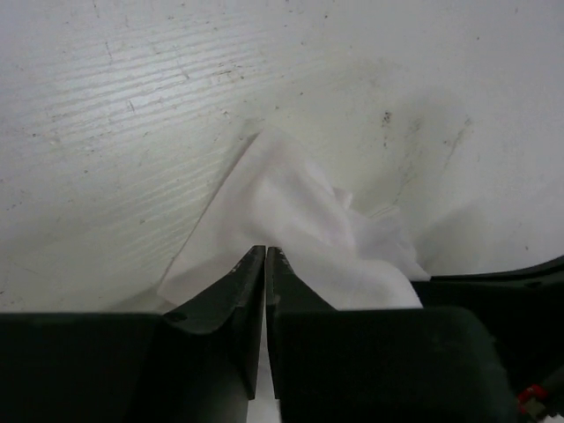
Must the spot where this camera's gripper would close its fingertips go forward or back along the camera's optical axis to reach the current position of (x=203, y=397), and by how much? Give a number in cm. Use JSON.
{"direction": "back", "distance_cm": 10.0}

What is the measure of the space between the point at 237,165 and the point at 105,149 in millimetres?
62

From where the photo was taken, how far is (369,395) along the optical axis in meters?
0.029

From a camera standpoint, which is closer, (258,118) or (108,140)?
(108,140)

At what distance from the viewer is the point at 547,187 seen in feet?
1.219

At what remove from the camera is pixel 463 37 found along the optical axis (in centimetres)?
27.1

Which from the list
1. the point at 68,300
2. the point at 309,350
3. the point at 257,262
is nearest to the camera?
the point at 309,350

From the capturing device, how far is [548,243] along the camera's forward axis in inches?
15.14

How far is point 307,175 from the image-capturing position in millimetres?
183

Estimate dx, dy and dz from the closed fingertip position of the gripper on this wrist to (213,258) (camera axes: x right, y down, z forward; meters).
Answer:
(-0.026, 0.005, 0.023)

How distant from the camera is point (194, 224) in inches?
6.66

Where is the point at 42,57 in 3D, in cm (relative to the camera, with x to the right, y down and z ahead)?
(-9.1, -6.2, 13.2)

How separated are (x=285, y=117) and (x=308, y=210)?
5.4cm

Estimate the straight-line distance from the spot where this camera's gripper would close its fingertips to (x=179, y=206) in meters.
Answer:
0.049

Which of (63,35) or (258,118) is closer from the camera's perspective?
(63,35)

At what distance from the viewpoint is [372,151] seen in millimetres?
229

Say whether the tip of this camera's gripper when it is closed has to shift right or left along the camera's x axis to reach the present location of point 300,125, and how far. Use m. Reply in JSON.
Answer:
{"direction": "right", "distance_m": 0.019}

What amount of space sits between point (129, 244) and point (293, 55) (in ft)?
0.437

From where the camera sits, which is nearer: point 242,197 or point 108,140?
point 108,140

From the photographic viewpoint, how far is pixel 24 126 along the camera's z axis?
0.131 metres

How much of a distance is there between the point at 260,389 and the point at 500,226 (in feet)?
1.121

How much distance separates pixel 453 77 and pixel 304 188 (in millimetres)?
179

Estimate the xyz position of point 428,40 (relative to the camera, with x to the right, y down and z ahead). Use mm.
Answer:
(112, -128, 249)

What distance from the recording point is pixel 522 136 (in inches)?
13.10

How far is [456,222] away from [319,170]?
16.3 cm

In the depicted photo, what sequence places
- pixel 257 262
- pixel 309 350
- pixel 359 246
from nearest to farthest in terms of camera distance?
1. pixel 309 350
2. pixel 257 262
3. pixel 359 246

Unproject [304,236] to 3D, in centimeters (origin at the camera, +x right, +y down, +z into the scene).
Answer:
(1.5, 1.1, 18.0)
